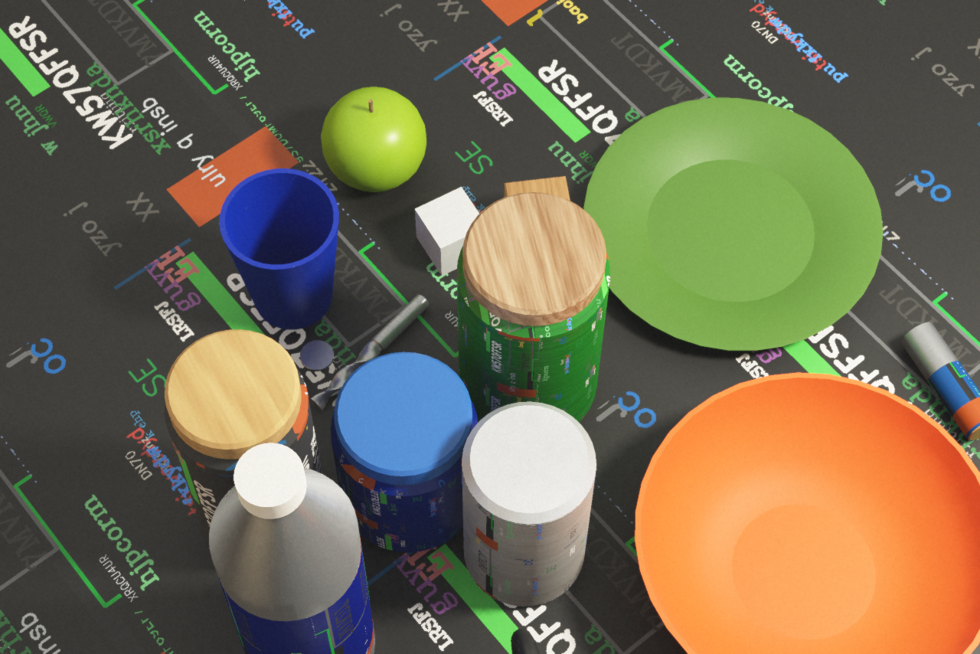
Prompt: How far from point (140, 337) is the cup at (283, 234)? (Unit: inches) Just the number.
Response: 4.1

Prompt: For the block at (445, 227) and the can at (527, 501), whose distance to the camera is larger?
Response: block

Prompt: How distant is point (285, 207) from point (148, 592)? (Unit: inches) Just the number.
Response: 9.0

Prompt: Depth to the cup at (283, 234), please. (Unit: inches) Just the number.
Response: 41.5

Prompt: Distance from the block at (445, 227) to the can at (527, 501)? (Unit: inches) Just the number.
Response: 9.3

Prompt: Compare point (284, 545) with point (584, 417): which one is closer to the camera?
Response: point (284, 545)

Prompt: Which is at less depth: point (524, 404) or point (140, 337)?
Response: point (524, 404)

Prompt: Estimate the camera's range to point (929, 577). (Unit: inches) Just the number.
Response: 38.2

